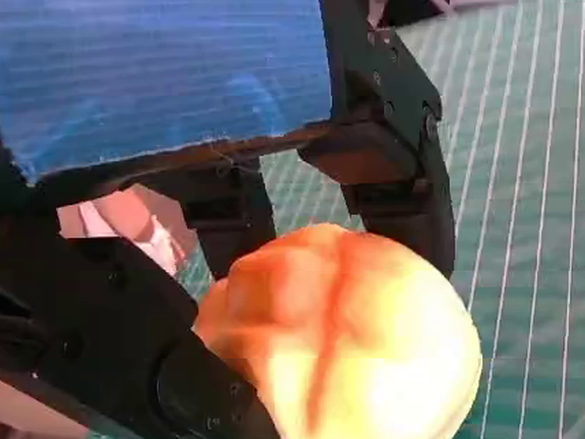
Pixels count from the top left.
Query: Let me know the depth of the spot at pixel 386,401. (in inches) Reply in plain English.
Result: Roughly 4.1 inches.
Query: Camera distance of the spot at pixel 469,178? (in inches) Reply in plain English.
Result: Depth: 8.1 inches.
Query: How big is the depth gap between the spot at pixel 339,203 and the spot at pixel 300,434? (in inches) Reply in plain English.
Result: by 5.0 inches
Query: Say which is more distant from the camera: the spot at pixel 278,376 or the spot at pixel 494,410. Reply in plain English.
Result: the spot at pixel 494,410
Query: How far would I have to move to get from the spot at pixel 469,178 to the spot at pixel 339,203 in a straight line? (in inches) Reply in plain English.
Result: About 2.2 inches apart.
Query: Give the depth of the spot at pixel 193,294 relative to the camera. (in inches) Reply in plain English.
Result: About 9.6 inches from the camera.
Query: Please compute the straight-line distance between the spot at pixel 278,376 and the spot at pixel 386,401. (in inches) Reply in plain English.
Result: Somewhere around 0.9 inches.
